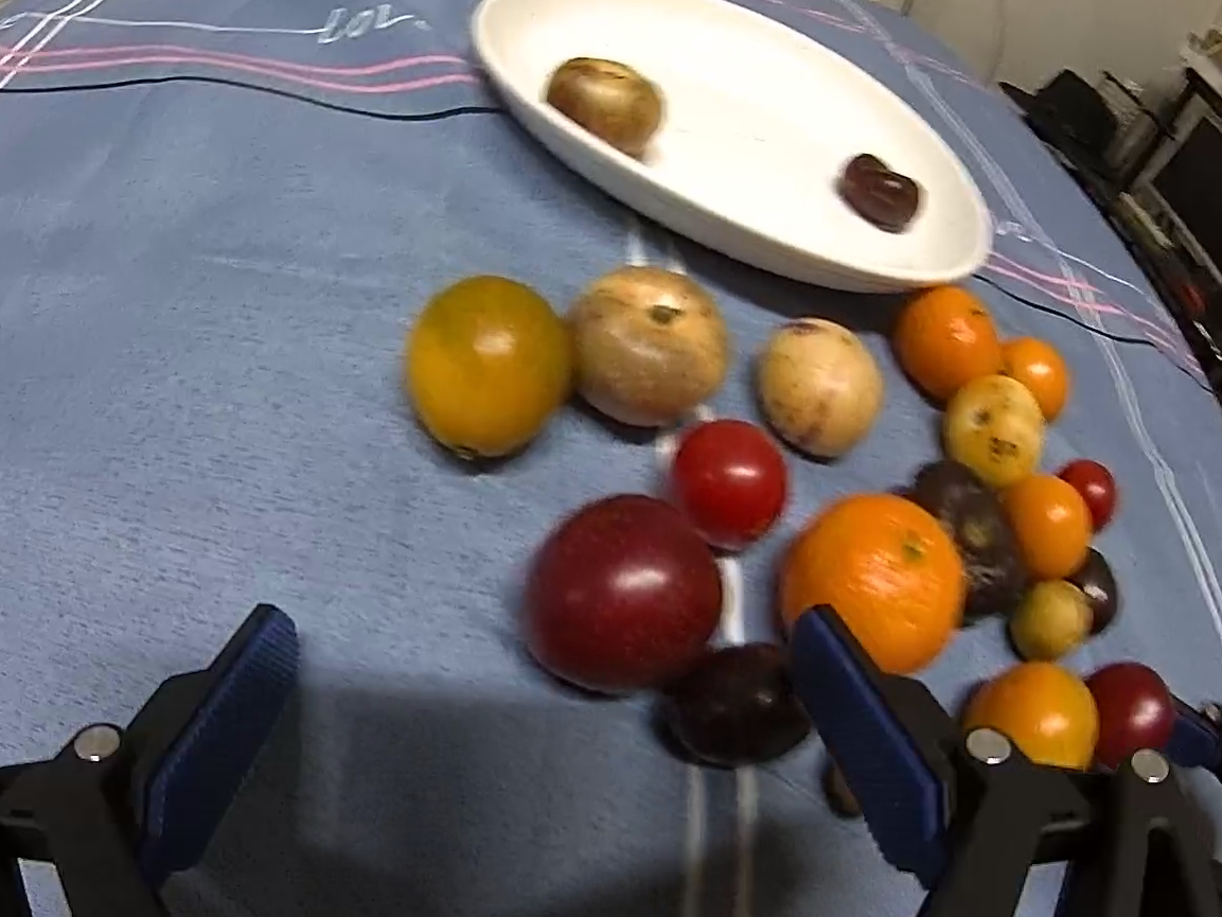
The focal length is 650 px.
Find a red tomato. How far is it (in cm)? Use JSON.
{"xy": [726, 470], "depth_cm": 14.0}
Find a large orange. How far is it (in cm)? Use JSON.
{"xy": [879, 561], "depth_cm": 12.2}
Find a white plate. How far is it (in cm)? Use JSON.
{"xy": [766, 116], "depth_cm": 29.7}
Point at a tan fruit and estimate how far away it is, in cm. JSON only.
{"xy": [819, 380], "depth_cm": 16.5}
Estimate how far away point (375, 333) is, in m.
0.169
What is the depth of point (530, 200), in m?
0.217
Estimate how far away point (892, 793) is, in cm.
6.9
